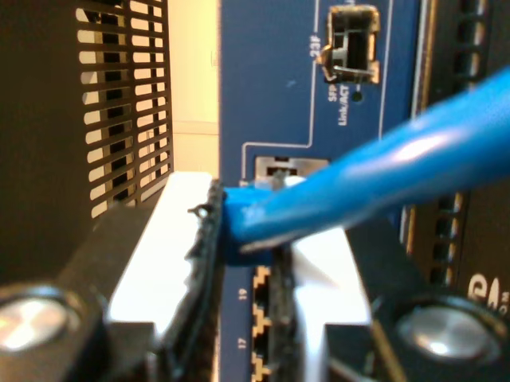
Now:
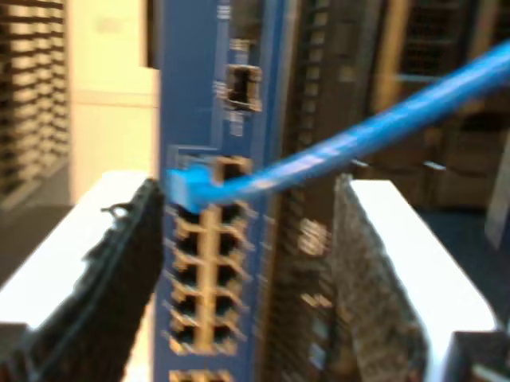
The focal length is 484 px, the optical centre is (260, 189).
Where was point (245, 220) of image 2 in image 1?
hidden
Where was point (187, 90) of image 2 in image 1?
[261, 53]
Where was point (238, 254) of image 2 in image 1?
hidden
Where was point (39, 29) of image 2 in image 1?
[135, 44]
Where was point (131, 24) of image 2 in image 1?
hidden
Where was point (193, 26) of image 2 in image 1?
out of view
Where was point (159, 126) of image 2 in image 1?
[221, 113]
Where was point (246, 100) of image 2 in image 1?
[354, 65]
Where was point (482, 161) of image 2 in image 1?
out of view
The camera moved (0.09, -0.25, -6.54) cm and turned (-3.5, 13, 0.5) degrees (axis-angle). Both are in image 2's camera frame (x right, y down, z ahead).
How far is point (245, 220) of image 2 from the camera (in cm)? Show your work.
In image 1: hidden, so can't triangulate
Depth ≈ 18.8 cm
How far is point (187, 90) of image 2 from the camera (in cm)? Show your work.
In image 1: (261, 53)
Lens distortion: small
With the camera's turn undone = (261, 53) rotated by (3.5, -13, -0.5) degrees = (147, 17)
Disparity in y = 17 - 90 = -73 px
Pixels from centre = 17 - 189 = -172 px
Depth = (focal length * move down - pixels from centre * move ahead) / disparity = (484 * (-0.25) - (-172) * (-6.54)) / (-73) = (-121 - 1124.88) / (-73) = -1245.88 / (-73) = 17.1 cm
